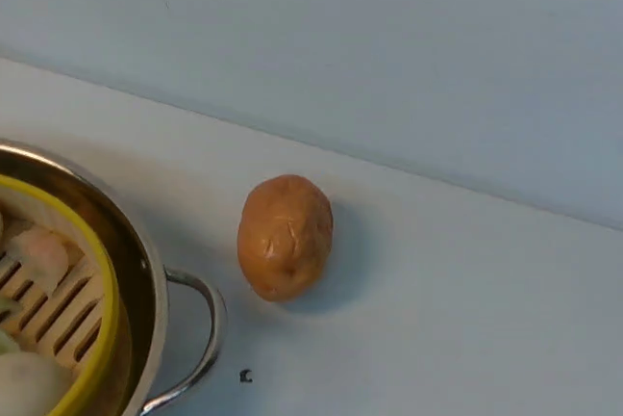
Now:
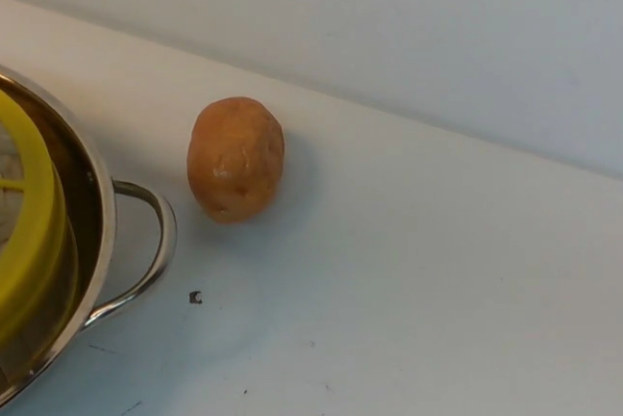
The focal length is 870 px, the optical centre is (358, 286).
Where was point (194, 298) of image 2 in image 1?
[244, 376]
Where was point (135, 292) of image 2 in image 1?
[188, 383]
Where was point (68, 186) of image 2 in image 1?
[121, 271]
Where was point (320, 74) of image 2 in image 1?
[368, 144]
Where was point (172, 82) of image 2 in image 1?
[222, 155]
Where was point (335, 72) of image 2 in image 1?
[382, 142]
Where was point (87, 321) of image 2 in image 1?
[141, 412]
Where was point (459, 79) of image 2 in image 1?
[506, 149]
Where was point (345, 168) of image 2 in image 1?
[393, 239]
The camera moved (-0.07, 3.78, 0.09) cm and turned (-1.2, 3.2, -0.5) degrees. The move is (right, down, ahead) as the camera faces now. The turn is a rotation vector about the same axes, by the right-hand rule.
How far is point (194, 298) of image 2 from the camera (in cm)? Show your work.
Same point in image 1: (244, 376)
Lens distortion: small
Without the rotation = (244, 376) rotated by (1.2, -3.2, 0.5) degrees = (194, 357)
Shift in y = 357 - 298 = 59 px
Pixels from centre = 357 - 286 = 71 px
Depth = (focal length * move down - pixels from centre * move ahead) / shift = (870 * 3.78 - 71 * 0.09) / 59 = (3288.6 - 6.39) / 59 = 3282.21 / 59 = 55.6 cm
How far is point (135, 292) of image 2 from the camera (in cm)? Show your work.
Same point in image 1: (188, 383)
Lens distortion: small
Without the rotation = (188, 383) rotated by (1.2, -3.2, 0.5) degrees = (137, 364)
Shift in y = 364 - 292 = 72 px
Pixels from centre = 364 - 286 = 78 px
Depth = (focal length * move down - pixels from centre * move ahead) / shift = (870 * 3.78 - 78 * 0.09) / 72 = (3288.6 - 7.02) / 72 = 3281.58 / 72 = 45.6 cm
